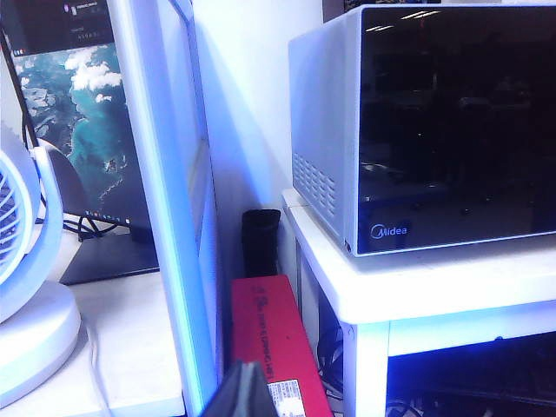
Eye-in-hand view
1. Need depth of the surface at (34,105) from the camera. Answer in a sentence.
The photo places the surface at (34,105) at a depth of 60.1 cm.
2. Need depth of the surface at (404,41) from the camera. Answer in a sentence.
The photo places the surface at (404,41) at a depth of 36.2 cm.
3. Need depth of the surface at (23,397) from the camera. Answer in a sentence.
The photo places the surface at (23,397) at a depth of 38.6 cm.
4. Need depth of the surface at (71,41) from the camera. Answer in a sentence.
The photo places the surface at (71,41) at a depth of 57.2 cm.
